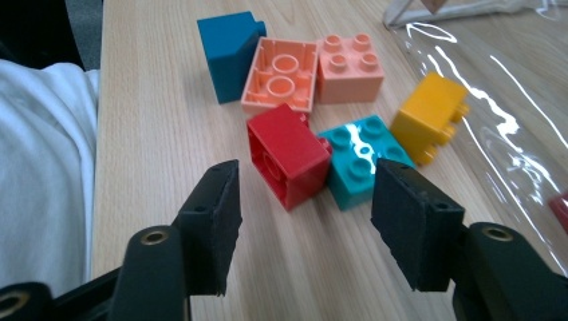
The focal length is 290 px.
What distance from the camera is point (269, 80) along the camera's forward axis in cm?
14.0

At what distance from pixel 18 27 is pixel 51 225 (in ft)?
1.04

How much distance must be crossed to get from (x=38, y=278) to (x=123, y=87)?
4.07 inches

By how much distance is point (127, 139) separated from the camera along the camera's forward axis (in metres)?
0.15

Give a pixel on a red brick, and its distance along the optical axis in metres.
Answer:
(291, 161), 0.108 metres

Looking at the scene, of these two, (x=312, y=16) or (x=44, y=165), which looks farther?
(x=312, y=16)

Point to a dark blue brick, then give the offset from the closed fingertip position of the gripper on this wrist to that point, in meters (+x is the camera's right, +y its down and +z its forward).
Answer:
(229,55), offset (-0.034, -0.056, 0.024)

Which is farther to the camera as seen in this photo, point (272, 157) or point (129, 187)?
point (129, 187)

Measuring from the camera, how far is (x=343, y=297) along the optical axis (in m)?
0.11

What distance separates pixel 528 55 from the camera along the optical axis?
0.19 meters

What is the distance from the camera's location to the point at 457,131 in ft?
0.50

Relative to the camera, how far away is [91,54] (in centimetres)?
87.7

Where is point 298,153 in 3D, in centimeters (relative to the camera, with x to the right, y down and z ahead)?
(0.5, -0.3, 11.0)

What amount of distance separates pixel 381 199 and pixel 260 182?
0.06m

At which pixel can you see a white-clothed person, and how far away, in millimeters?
[42, 175], 148 millimeters

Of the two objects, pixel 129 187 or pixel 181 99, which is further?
pixel 181 99

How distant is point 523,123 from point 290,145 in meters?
0.14

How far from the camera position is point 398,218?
0.08 m

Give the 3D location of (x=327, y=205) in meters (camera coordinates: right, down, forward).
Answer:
(0.020, 0.020, 0.132)

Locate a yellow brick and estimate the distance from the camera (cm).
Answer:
[430,121], 11.7 cm

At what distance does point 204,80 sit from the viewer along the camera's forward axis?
171mm

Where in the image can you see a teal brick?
(358,159)
